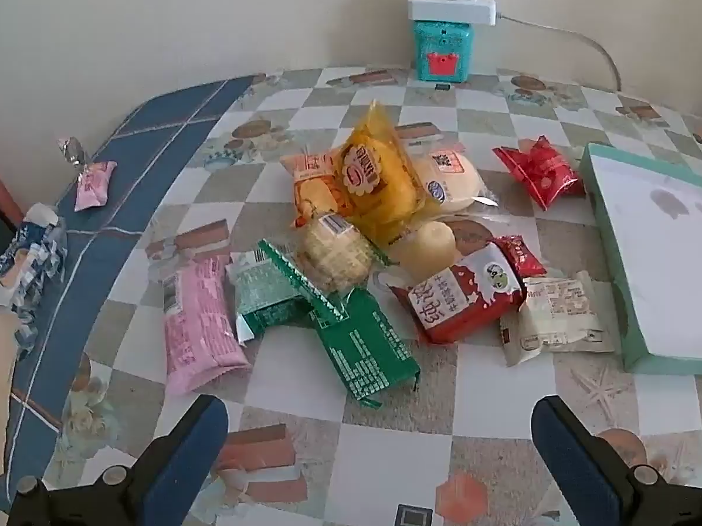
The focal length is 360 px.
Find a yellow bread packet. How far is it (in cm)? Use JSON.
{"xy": [377, 176], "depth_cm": 24.7}
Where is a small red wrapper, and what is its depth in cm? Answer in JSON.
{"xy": [543, 171], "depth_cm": 26.9}
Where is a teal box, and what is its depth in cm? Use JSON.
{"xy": [442, 44], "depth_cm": 38.4}
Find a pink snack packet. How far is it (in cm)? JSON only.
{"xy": [204, 348], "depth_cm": 20.8}
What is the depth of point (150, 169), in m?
0.390
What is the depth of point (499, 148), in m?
0.288
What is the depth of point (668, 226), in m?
0.272
